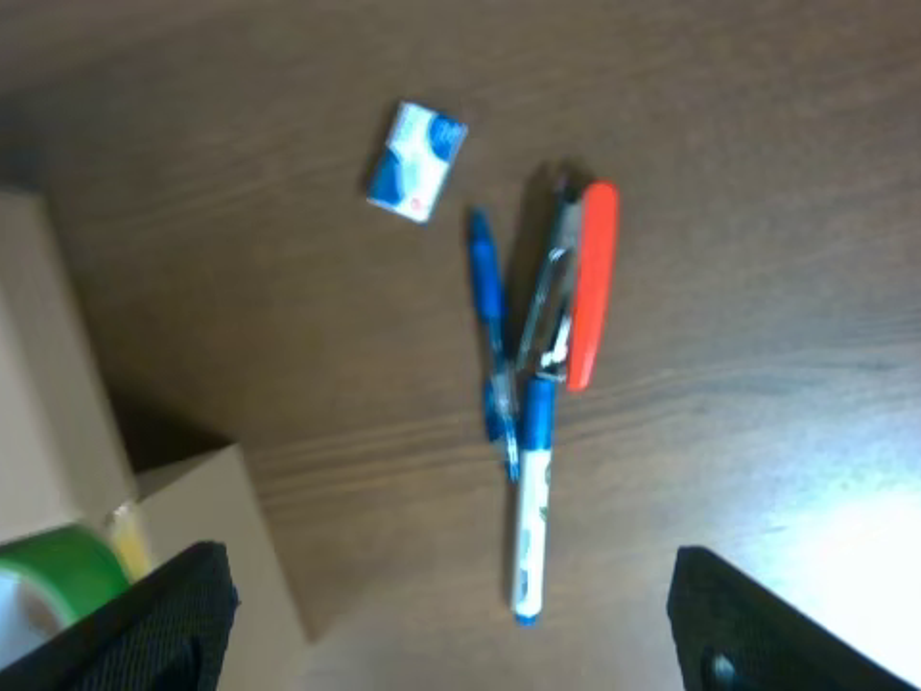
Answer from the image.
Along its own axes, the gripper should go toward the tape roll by 10.9 inches left and 9.2 inches down.
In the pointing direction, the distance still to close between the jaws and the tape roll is 8.2 inches.
